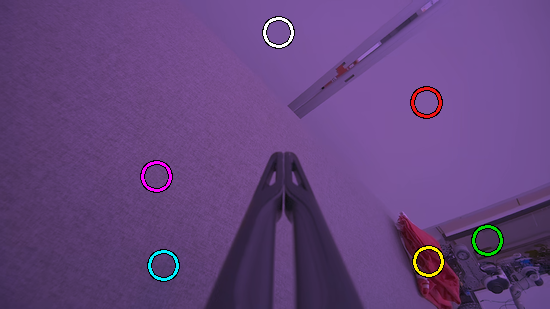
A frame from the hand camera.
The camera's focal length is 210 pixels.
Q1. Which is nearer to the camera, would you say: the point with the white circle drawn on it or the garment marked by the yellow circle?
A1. The garment marked by the yellow circle.

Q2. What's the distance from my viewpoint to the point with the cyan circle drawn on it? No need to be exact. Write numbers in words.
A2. Fifteen centimetres.

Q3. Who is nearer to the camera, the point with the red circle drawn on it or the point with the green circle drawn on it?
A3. The point with the red circle drawn on it.

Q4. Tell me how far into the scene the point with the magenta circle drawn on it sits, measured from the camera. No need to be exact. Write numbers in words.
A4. Eighteen centimetres.

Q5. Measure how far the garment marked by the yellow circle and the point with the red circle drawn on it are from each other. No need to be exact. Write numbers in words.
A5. Fifty-four centimetres.

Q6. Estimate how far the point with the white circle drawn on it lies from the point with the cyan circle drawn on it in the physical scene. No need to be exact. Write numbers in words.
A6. Seventy centimetres.

